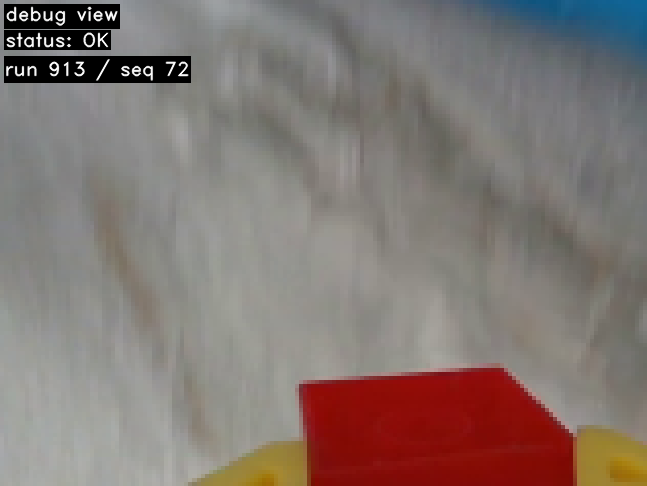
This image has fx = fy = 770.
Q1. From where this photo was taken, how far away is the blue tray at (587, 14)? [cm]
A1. 25.0

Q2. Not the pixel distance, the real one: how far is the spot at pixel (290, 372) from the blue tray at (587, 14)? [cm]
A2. 16.2

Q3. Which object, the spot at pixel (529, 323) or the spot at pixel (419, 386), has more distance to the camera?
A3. spot at pixel (529, 323)

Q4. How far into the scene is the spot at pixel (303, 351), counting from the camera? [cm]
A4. 28.0

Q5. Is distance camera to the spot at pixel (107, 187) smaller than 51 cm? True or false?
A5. True.

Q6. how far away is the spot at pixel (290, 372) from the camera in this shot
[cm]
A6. 27.8

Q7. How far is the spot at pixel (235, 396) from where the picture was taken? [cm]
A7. 28.0

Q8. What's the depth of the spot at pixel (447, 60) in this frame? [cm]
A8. 30.0

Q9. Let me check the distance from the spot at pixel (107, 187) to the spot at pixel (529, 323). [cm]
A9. 17.2

